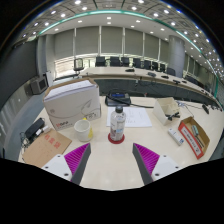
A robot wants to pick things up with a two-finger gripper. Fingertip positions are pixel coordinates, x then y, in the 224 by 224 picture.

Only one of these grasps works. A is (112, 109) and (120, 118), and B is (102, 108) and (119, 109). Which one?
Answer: A

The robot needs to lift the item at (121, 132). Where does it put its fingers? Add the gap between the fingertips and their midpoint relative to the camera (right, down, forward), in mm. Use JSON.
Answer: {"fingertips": [[109, 114], [128, 114]], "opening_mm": 77, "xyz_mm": [26, 12, 350]}

